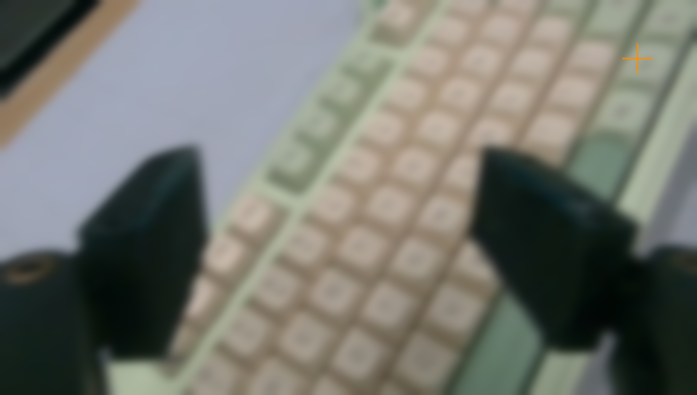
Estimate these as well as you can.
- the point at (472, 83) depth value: 7.3 inches.
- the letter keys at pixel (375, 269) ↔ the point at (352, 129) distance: 2.6 inches.
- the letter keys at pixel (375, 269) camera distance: 6.3 inches.
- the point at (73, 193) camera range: 10.6 inches.
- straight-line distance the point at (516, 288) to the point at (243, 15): 11.2 inches.
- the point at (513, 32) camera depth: 7.7 inches.
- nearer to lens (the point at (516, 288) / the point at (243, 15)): The point at (516, 288).
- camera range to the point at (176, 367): 6.2 inches.
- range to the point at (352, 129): 7.6 inches.
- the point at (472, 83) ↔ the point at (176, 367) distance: 6.2 inches.
